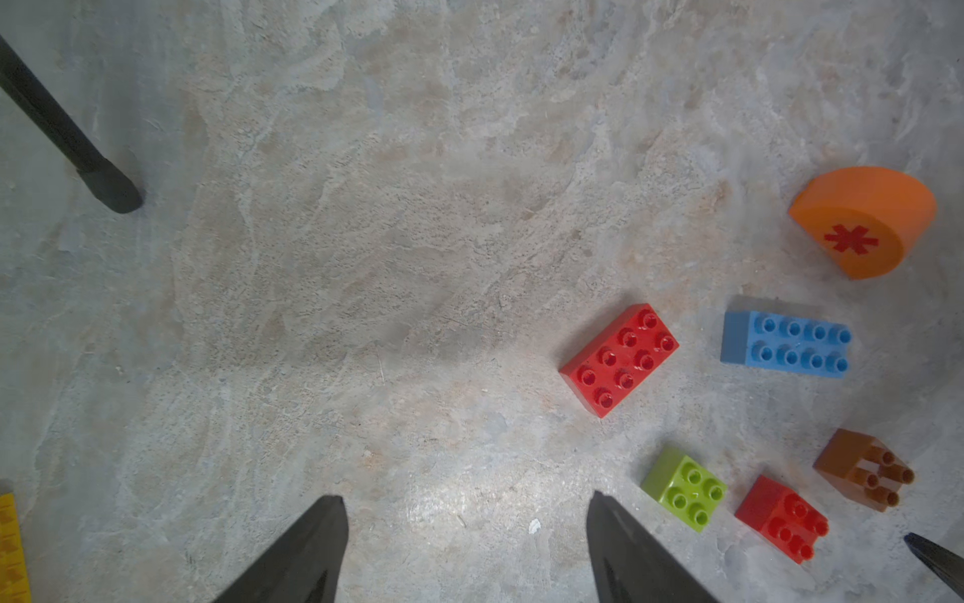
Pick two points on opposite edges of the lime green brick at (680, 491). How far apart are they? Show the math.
True size ≈ 3.0 cm
Opposite edges: (668, 509), (700, 466)
Apparent size = √((700 - 668)² + (509 - 466)²) = 54 px
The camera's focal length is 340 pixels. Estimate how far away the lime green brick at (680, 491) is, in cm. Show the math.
Depth = focal length · true size / apparent size = 340 · 3.0 / 54 = 18.9 cm
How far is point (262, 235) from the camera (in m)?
0.203
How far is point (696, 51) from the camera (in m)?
0.219
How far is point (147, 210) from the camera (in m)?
0.199
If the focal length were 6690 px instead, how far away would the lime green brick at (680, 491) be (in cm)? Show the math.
Depth = focal length · true size / apparent size = 6690 · 3.0 / 54 = 371.7 cm
